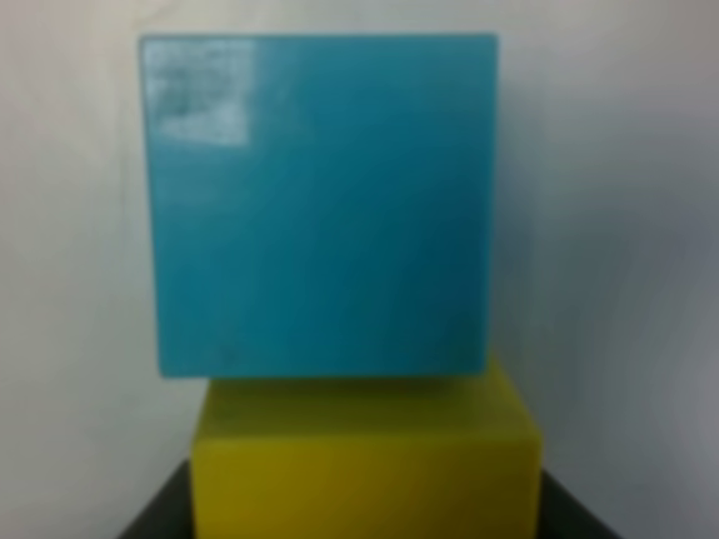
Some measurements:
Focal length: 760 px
If the fingers spread to 2 centimeters, is the sky-blue block at (320,165) narrow enough for them?
Options: No | Yes
No
What vertical direction in the picture is the yellow block at (384,488) from the sky-blue block at (320,165), up or down?
Options: up | down
down
